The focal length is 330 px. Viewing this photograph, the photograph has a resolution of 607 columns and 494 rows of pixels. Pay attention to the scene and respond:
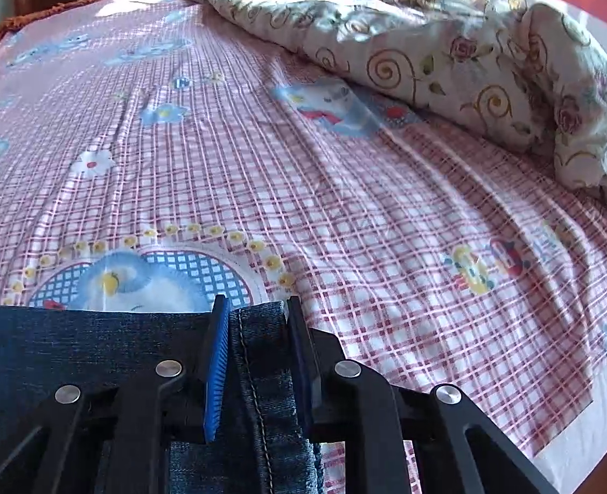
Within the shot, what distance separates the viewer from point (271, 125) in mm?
353

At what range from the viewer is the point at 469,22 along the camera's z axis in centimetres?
31.7

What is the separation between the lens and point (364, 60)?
38.8 centimetres

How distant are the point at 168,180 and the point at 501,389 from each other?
1.045 ft

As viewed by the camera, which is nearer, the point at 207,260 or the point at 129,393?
the point at 129,393

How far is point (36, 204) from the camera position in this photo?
24.8 centimetres

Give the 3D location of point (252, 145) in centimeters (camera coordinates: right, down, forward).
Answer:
(-5.0, -10.3, 32.7)

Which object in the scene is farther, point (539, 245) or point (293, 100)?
point (293, 100)

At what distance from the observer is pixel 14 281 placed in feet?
0.634

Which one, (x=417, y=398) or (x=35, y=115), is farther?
(x=35, y=115)

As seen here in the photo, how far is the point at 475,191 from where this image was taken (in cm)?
29.9

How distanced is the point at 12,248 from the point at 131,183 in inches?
5.22

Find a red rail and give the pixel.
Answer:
(581,5)

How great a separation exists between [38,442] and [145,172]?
28.8cm

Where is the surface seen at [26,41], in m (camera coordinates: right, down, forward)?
(-0.902, -0.683, 0.657)

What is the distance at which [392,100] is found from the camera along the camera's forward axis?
40.2 cm

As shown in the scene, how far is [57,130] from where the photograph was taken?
0.334 m

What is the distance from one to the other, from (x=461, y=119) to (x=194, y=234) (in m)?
0.328
